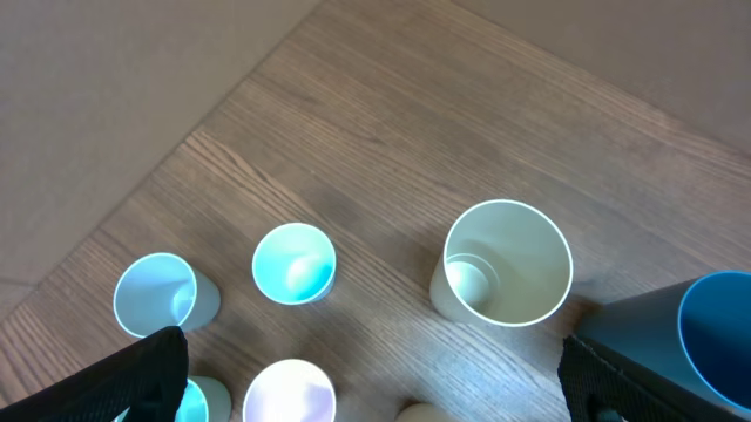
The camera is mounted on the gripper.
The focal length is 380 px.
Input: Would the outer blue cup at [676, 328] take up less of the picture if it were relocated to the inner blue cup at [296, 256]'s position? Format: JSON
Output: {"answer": "yes"}
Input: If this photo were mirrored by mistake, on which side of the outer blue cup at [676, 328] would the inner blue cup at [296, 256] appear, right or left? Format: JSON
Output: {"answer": "right"}
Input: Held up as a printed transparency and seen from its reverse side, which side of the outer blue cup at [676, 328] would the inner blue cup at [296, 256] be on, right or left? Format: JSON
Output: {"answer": "right"}
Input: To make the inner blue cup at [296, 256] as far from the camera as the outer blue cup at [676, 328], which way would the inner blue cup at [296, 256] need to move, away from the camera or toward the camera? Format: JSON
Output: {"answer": "toward the camera"}
